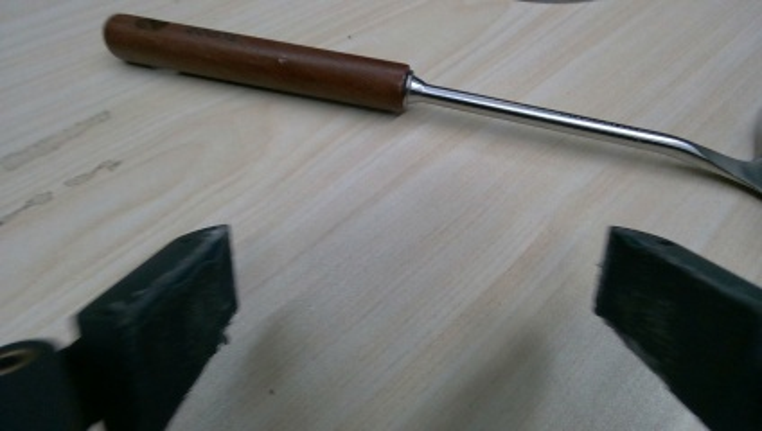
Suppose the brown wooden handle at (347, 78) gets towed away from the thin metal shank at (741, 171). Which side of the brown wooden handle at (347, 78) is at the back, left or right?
right
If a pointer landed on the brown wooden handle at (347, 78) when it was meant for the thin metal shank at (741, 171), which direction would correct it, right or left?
right
